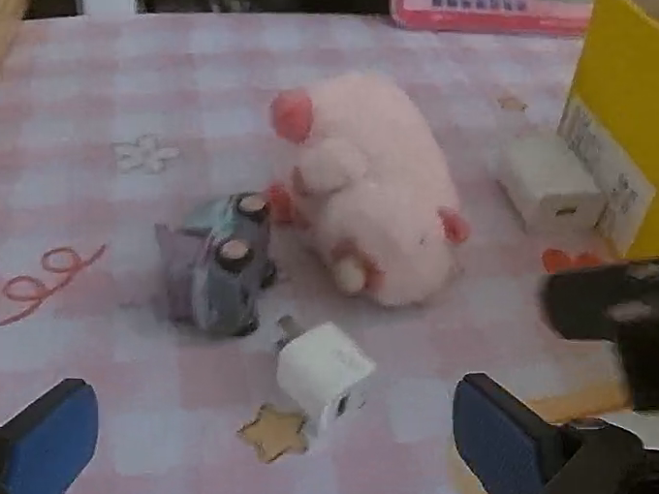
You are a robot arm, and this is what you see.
Query: To look directly at the grey toy car, should a person sharing the camera's viewpoint turn left or right?
Result: Left
Query: Putting the grey toy car and the small white charger at (x=326, y=380) in a lunchbox without changing their sideways order in the image, on which side does the grey toy car end up: right or left?
Result: Left
Query: For someone standing across from the camera and looking straight back at it, is the larger white charger at (x=549, y=186) to the left or right of the pink plush pig?
Result: Left
Query: If the two objects switched spots, which would shift left in the camera's view, the small white charger at (x=326, y=380) or the larger white charger at (x=549, y=186)?
Result: The larger white charger
Query: If a banner gradually covered the image from the top down, which of the larger white charger at (x=549, y=186) or the small white charger at (x=326, y=380) would be hidden first?
Result: The larger white charger
Query: Sweeping your gaze up the frame from its lower edge, which would you notice first, the larger white charger at (x=549, y=186) or the grey toy car?
Result: The grey toy car
